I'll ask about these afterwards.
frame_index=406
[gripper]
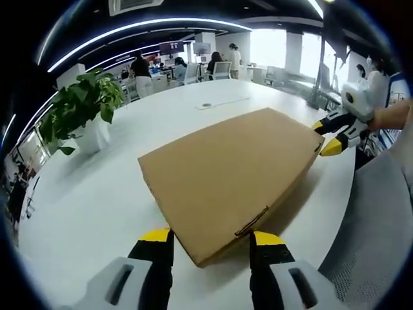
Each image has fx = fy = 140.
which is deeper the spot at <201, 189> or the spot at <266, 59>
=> Of the spot at <201, 189> and the spot at <266, 59>, the more distant from the viewpoint is the spot at <266, 59>.
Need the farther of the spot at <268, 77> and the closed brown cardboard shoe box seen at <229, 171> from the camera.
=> Of the spot at <268, 77> and the closed brown cardboard shoe box seen at <229, 171>, the one with the larger depth is the spot at <268, 77>.
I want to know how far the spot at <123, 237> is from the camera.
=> The camera sees the spot at <123, 237> at a depth of 17.6 centimeters.
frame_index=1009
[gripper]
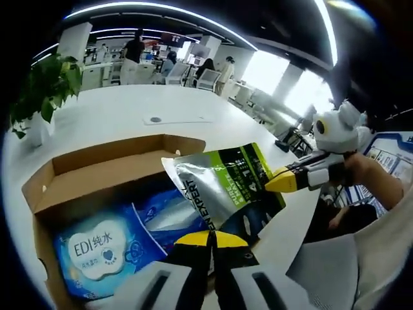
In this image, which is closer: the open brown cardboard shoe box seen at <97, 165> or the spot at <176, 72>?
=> Looking at the open brown cardboard shoe box seen at <97, 165> and the spot at <176, 72>, the camera sits closer to the open brown cardboard shoe box seen at <97, 165>.
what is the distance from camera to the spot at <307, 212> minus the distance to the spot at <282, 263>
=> The depth gap between the spot at <282, 263> and the farther spot at <307, 212> is 16.5 centimeters.
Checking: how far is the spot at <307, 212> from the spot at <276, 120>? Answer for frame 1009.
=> The spot at <307, 212> and the spot at <276, 120> sit about 203.2 centimeters from each other.
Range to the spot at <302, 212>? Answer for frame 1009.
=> The spot at <302, 212> has a depth from the camera of 37.5 centimeters.
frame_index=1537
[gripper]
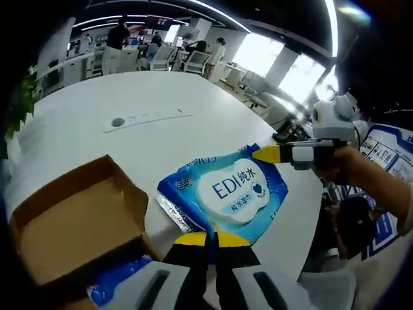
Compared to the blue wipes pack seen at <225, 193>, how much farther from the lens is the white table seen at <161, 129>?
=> The range offset of the white table seen at <161, 129> beyond the blue wipes pack seen at <225, 193> is 18.9 centimeters.
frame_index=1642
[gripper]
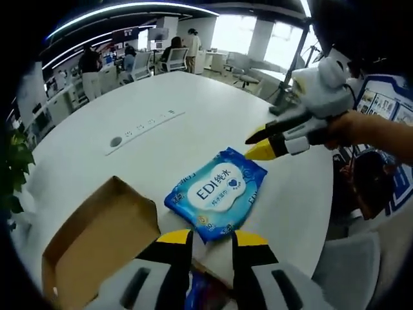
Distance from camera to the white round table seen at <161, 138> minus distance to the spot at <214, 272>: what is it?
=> Taking the spot at <214, 272> as the reference, the white round table seen at <161, 138> is farther away by 16.6 centimeters.
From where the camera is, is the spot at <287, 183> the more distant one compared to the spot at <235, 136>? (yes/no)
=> No
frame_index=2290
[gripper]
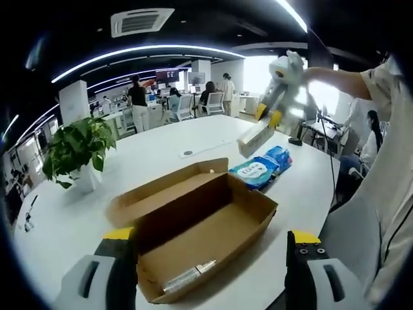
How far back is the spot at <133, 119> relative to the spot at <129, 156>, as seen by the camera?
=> The depth of the spot at <133, 119> exceeds that of the spot at <129, 156> by 167.8 centimeters.
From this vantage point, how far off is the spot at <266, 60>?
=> The distance from the camera to the spot at <266, 60> comes out to 340.7 centimeters.
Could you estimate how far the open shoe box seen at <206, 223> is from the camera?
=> Looking through the camera, the open shoe box seen at <206, 223> is about 31.5 centimeters away.
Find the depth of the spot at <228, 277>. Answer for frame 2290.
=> Seen from the camera, the spot at <228, 277> lies at a depth of 20.5 centimeters.
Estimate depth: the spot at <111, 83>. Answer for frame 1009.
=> Along the camera's viewing axis, the spot at <111, 83> is 171.2 centimeters out.
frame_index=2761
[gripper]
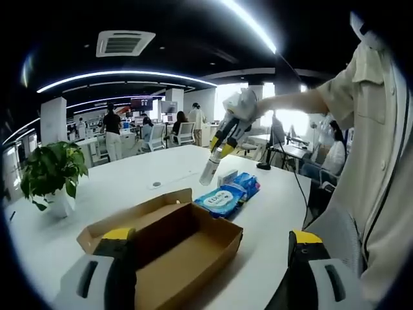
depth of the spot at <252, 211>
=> In camera coordinates, the spot at <252, 211> has a depth of 44.9 centimeters.
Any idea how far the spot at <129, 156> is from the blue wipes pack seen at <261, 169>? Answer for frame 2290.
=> The 3D distance between the spot at <129, 156> and the blue wipes pack seen at <261, 169> comes to 63.7 centimeters.
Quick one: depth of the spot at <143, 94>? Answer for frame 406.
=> The camera sees the spot at <143, 94> at a depth of 210.3 centimeters.
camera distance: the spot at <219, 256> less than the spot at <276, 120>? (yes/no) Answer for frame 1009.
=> Yes
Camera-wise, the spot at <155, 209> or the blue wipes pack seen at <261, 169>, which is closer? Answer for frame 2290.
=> Of the spot at <155, 209> and the blue wipes pack seen at <261, 169>, the lower depth value goes to the spot at <155, 209>.
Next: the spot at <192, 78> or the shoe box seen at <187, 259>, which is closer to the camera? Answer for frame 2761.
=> Between the spot at <192, 78> and the shoe box seen at <187, 259>, the one more in the foreground is the shoe box seen at <187, 259>.
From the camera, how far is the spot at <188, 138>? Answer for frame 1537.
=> The estimated depth of the spot at <188, 138> from the camera is 35.3 centimeters.
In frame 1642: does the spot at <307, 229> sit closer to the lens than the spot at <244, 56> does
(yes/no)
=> Yes
